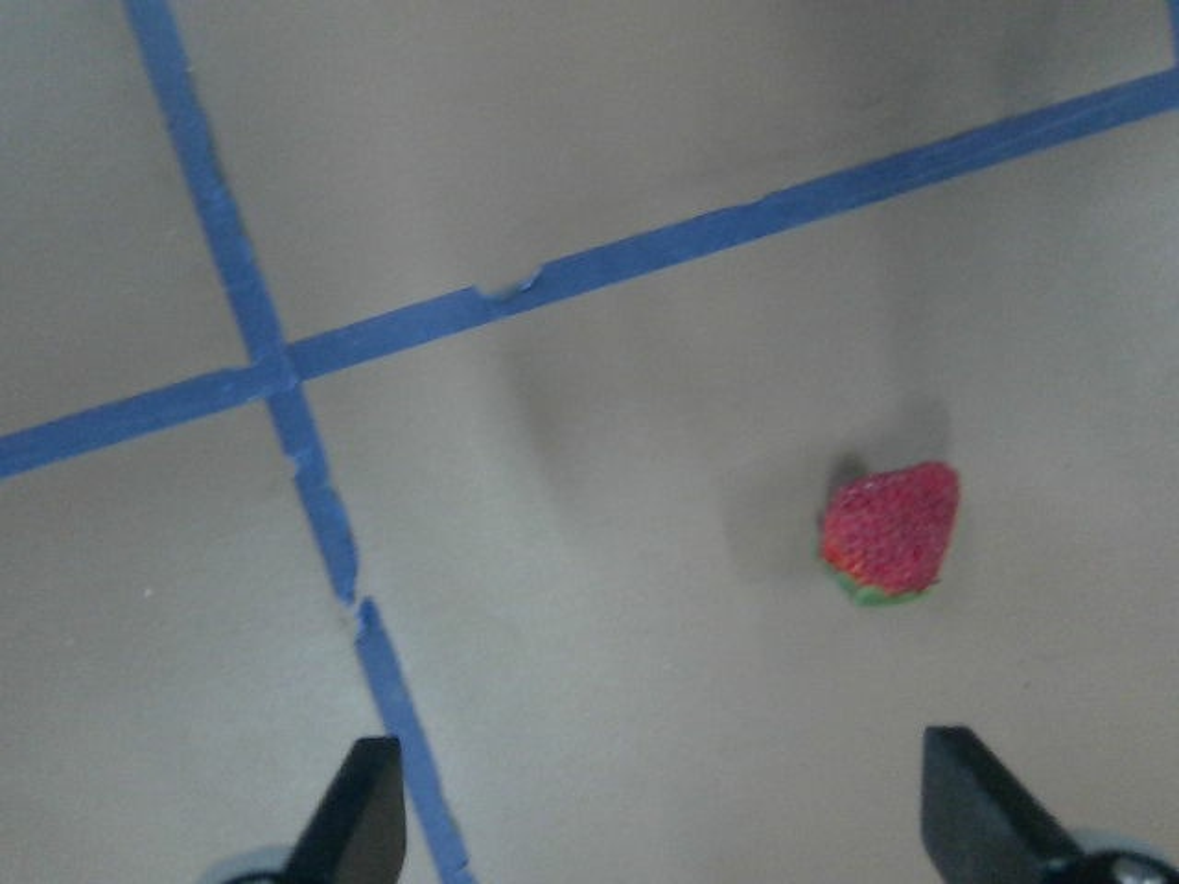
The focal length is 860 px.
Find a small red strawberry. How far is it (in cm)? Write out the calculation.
Position in the image: (890, 520)
Endpoints: (890, 472), (890, 603)
Apparent size = 603 − 472 = 131 px
Actual size ≈ 3.2 cm
Depth = focal length × actual size ÷ apparent size = 860 × 3.2 ÷ 131 = 21.0 cm
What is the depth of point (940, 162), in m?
0.217
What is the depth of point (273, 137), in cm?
20.4
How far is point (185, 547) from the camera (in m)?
0.221
